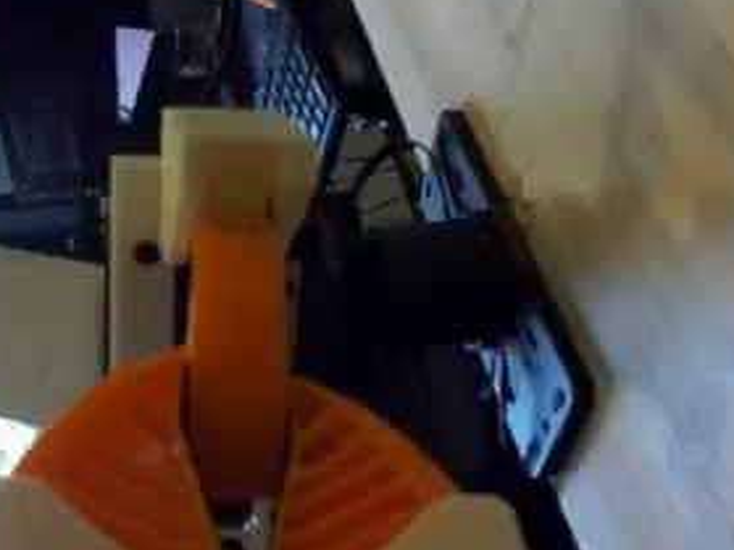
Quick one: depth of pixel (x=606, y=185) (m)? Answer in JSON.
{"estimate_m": 0.398}
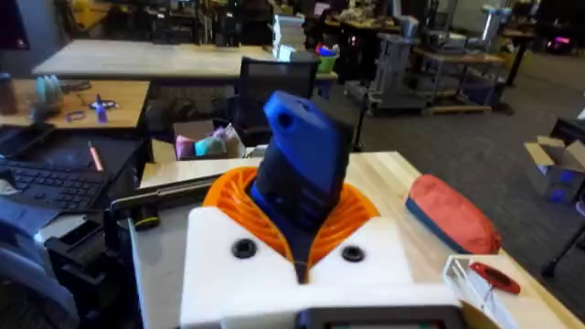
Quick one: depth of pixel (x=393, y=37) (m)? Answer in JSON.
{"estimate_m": 4.013}
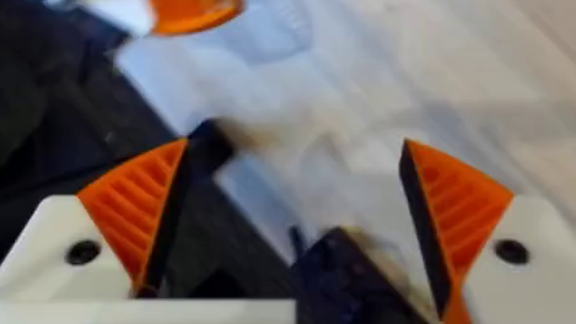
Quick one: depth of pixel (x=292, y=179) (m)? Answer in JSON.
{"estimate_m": 0.450}
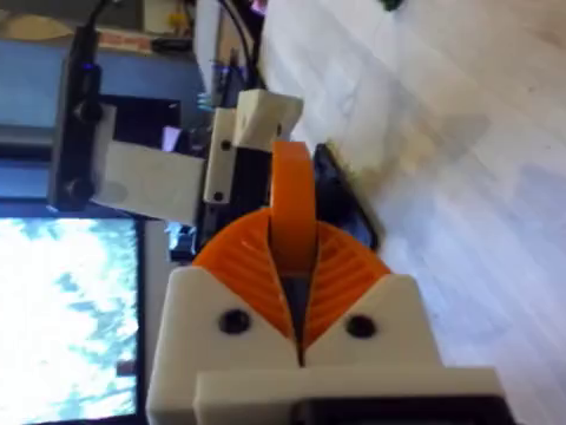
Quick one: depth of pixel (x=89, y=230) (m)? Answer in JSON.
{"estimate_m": 3.083}
